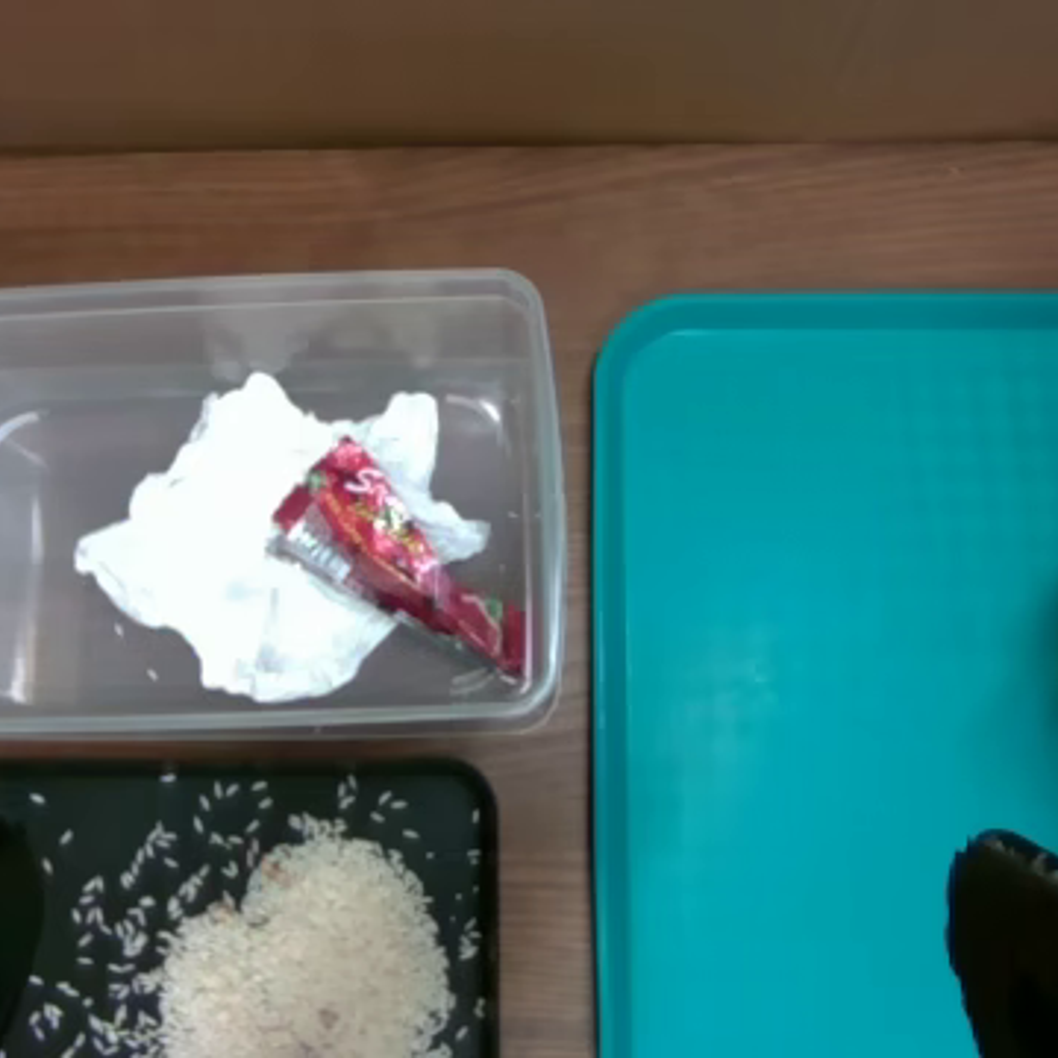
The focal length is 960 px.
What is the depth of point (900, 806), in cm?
44.3
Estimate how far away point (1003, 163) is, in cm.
51.7
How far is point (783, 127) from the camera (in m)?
0.516
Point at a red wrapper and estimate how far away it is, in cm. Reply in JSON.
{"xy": [351, 533], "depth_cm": 42.8}
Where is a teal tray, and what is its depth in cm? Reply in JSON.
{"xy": [871, 598], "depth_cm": 46.5}
